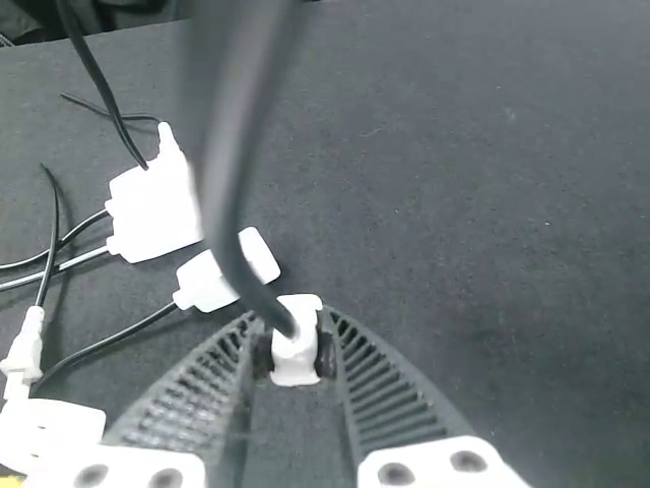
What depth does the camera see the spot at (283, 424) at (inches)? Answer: 8.4
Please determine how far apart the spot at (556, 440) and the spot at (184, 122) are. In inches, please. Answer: 10.9
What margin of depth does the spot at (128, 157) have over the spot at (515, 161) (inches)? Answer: 1.8
